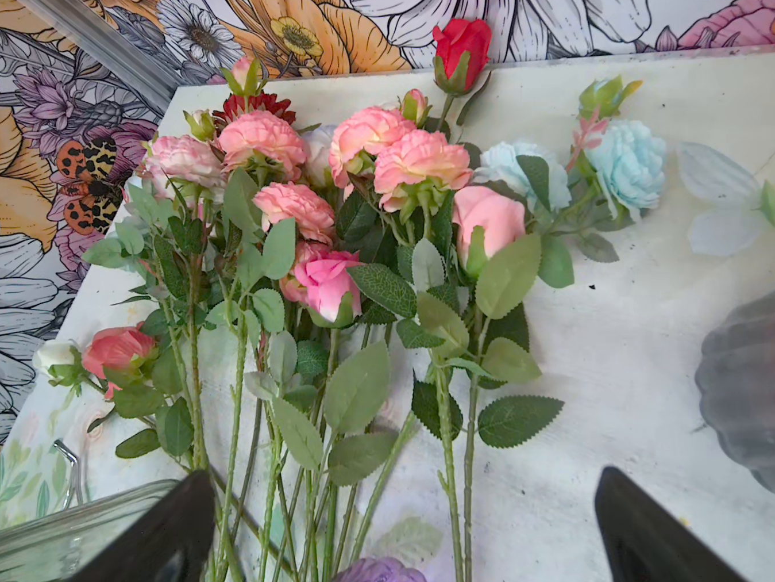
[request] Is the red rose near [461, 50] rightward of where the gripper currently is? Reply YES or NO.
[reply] YES.
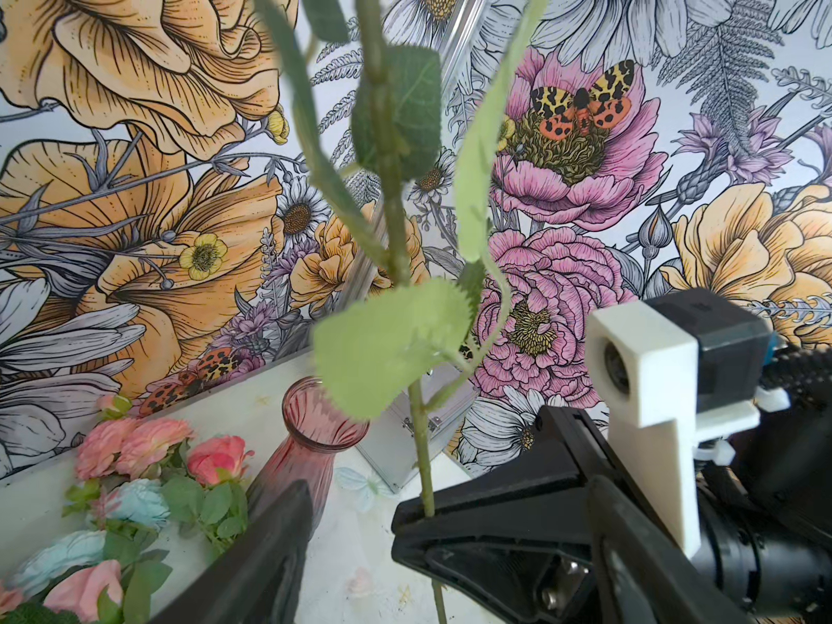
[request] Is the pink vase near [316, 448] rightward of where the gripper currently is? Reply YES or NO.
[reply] NO.
